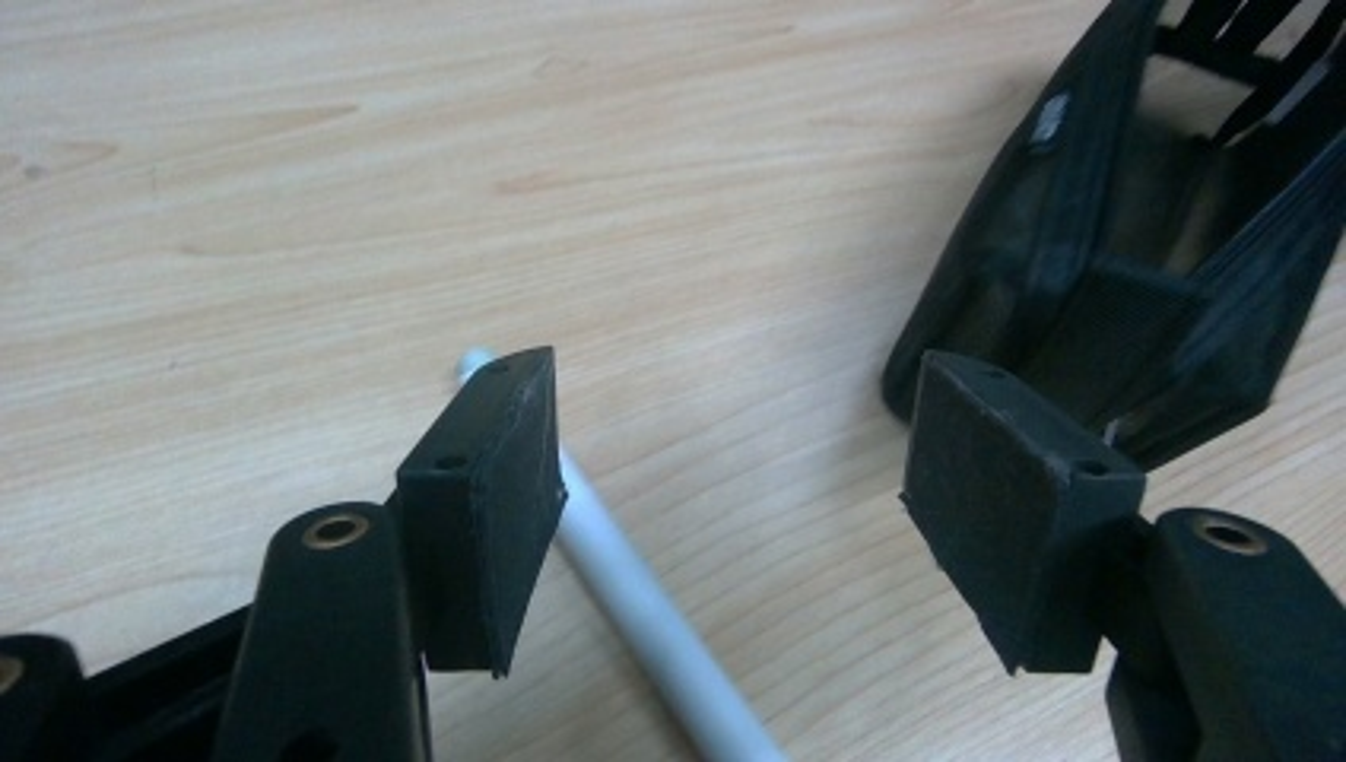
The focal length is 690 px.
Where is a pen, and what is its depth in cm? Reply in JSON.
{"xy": [636, 585], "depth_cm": 14.9}
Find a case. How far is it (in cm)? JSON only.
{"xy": [1144, 271], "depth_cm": 10.8}
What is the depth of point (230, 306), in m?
0.188
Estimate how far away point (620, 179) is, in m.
0.229
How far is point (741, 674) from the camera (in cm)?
15.0
